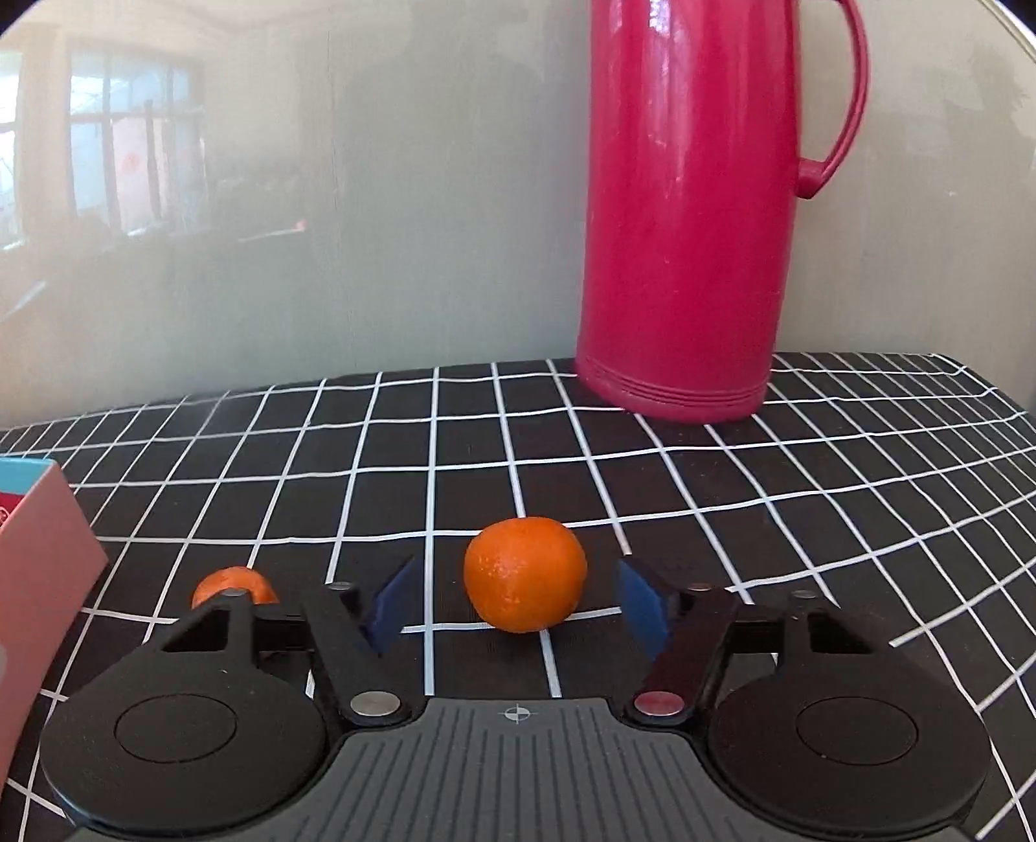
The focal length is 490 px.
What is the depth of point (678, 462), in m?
0.236
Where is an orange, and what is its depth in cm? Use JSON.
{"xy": [523, 565], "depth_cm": 13.8}
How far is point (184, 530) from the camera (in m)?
0.188
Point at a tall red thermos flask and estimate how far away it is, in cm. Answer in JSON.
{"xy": [699, 173], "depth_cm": 20.6}
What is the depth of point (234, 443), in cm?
25.0
